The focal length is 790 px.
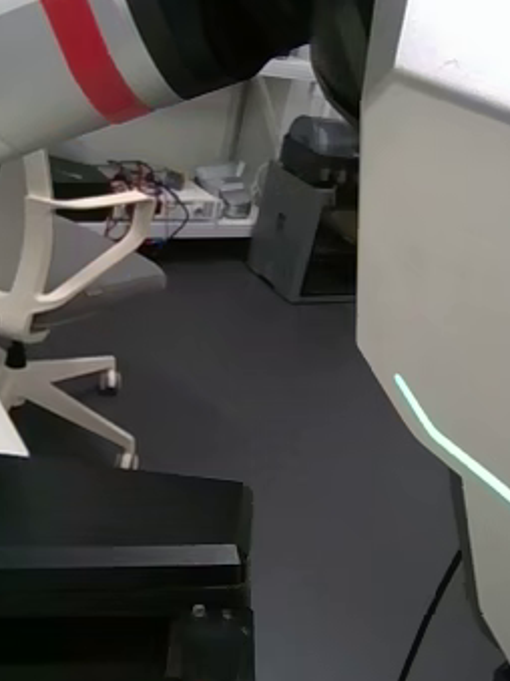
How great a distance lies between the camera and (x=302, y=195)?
3.511 metres

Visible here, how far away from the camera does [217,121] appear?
3.849 meters

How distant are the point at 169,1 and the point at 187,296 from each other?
305.1 cm

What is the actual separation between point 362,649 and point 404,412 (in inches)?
65.94

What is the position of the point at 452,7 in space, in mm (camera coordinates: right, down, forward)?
(43, -73, 172)

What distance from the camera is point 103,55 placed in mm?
315

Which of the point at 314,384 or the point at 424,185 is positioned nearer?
the point at 424,185

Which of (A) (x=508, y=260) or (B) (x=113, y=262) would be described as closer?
(A) (x=508, y=260)

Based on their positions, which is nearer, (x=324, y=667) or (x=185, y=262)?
(x=324, y=667)

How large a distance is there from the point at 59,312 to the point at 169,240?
2070 mm

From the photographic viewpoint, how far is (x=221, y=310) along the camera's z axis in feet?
10.768

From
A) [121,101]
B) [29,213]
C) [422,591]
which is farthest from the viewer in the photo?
[422,591]

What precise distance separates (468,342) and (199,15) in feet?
0.586

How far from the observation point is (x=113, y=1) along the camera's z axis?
11.93 inches

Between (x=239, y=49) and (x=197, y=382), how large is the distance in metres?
2.399

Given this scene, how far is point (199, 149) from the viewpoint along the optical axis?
12.656ft

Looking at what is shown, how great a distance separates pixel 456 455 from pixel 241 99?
3.875m

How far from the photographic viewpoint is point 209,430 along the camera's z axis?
2.450 m

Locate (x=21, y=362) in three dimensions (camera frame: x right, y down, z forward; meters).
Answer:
(-0.596, 0.057, 2.022)

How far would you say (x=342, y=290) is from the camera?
3718 mm

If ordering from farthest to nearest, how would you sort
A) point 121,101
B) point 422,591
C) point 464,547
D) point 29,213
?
point 422,591 → point 29,213 → point 121,101 → point 464,547

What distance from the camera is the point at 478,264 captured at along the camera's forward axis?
18.2cm

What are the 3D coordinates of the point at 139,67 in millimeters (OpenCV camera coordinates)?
(-46, -109, 317)
